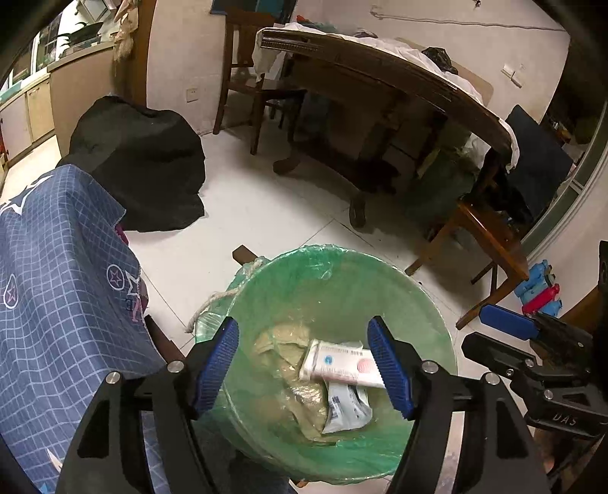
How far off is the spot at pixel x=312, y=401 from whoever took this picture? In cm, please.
It's 27.5 cm away.
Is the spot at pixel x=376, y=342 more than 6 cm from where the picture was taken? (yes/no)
yes
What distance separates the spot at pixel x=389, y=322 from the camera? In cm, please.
Around 28.2 cm.
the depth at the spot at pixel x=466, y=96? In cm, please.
The spot at pixel x=466, y=96 sits about 32.3 cm away.
